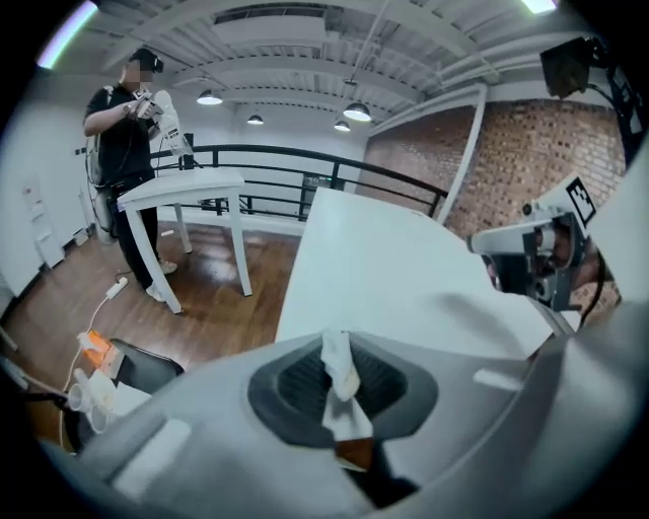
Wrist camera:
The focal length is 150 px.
Depth estimate for pixel 439,293, please. Reply in plain English. Answer: From where the picture was taken, pixel 439,293 is about 0.6 ft away.
How far off is pixel 239,159 from whoever took this picture? Reply in plain English. Answer: Seen from the camera, pixel 239,159 lies at a depth of 12.5 ft.
Where along the depth axis is pixel 390,178, counting from the camera? Reply in plain English. Answer: In camera coordinates, pixel 390,178 has a depth of 10.5 ft.
